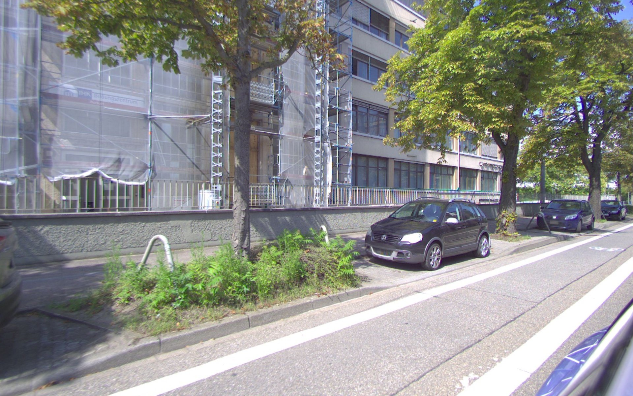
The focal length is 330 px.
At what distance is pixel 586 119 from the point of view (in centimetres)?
1981

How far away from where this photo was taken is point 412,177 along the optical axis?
1232 inches

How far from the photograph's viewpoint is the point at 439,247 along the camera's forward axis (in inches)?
284

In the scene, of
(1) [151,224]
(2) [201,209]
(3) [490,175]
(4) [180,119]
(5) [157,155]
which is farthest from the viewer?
(3) [490,175]

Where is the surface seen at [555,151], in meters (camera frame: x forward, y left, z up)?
(21.66, -16.12, 2.72)

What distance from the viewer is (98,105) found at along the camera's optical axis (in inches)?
432

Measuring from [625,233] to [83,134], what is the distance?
21964mm

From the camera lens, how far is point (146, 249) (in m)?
7.73

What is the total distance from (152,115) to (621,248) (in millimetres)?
15904

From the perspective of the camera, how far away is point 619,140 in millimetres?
26379

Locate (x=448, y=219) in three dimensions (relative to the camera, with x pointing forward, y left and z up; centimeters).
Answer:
(804, -334, -59)

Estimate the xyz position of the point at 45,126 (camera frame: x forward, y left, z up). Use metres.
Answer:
(10.91, 8.89, 2.18)

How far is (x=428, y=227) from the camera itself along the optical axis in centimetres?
707

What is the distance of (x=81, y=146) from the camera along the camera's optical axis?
10585mm

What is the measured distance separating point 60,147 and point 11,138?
143 cm

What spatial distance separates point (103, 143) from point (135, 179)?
161 cm

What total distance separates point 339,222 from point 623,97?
23442 mm

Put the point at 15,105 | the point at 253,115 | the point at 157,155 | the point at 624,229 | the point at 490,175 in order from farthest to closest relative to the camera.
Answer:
the point at 490,175 > the point at 624,229 > the point at 157,155 > the point at 15,105 > the point at 253,115

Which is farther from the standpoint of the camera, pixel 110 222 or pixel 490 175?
pixel 490 175

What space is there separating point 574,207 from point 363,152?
13.8m

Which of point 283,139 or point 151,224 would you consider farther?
point 283,139

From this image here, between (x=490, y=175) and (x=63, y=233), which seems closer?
(x=63, y=233)

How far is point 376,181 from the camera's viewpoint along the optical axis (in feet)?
91.6
